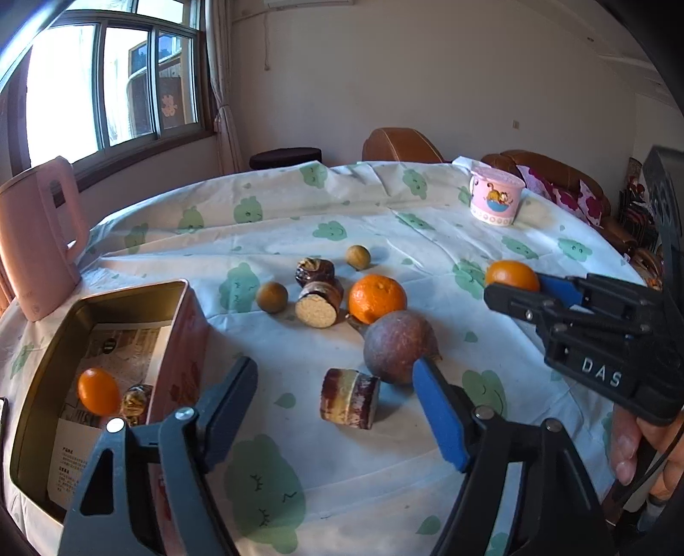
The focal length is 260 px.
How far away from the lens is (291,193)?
14.87 inches

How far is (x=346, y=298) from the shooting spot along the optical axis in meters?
0.23

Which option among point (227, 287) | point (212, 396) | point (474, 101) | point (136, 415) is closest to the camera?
point (212, 396)

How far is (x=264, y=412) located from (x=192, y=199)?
0.35m

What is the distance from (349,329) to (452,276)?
0.13 metres

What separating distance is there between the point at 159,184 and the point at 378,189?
1532mm

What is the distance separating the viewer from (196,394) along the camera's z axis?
15.2cm

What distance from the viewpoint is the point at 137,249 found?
0.30 metres

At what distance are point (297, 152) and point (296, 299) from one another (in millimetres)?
2035

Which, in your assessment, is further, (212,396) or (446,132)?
(446,132)

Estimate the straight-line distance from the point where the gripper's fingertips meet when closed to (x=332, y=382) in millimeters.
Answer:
14

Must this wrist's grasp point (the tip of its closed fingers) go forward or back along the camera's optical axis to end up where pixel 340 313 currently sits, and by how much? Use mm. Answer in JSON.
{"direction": "forward", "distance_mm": 86}

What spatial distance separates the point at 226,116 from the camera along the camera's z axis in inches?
67.37

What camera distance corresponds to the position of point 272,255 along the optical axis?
286 millimetres

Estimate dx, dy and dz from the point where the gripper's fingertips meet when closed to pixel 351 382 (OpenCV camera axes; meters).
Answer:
(0.009, 0.013, 0.002)

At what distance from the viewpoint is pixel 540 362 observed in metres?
0.16

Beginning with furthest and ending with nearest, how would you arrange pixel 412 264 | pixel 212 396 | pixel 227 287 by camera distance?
pixel 412 264, pixel 227 287, pixel 212 396

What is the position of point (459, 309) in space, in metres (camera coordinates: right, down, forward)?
(0.113, 0.015, 0.217)

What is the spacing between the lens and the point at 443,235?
12.96 inches

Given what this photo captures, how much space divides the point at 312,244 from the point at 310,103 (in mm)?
2316

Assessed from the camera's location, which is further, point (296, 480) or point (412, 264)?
point (412, 264)

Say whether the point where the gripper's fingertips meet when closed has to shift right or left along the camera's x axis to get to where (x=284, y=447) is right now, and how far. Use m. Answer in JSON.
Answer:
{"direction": "left", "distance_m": 0.029}

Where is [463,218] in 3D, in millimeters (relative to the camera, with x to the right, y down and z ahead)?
(214, -124, 386)

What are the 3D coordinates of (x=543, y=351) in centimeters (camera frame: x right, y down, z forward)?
(18.0, 5.1, 16.8)

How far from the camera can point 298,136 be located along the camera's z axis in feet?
6.94

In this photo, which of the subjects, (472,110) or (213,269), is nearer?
(213,269)

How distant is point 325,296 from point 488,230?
12.59 inches
